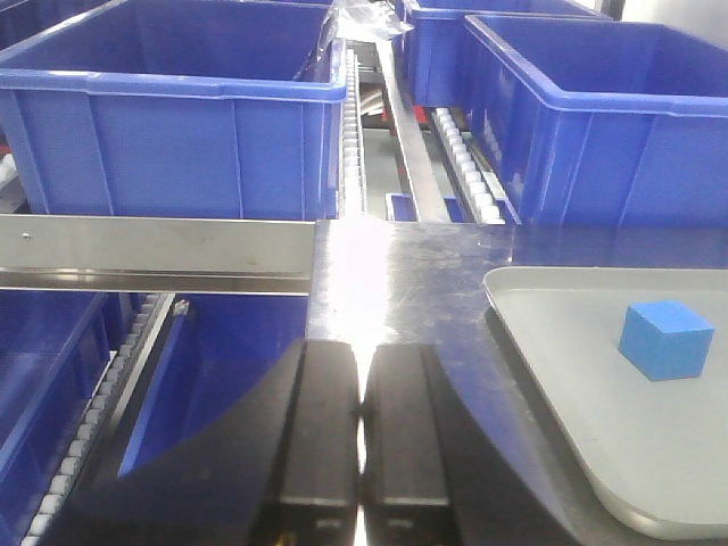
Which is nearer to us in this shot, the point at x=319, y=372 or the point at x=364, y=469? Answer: the point at x=364, y=469
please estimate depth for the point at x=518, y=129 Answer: 64.4 centimetres
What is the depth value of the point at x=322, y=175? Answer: 58.3 centimetres
